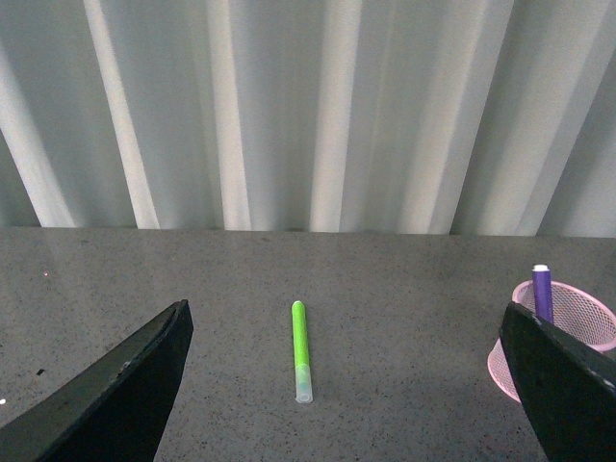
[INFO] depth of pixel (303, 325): 45.8 centimetres.
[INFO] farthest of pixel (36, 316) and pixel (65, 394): Pixel (36, 316).
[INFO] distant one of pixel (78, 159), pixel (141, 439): Pixel (78, 159).
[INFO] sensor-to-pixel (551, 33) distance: 50.9 centimetres.
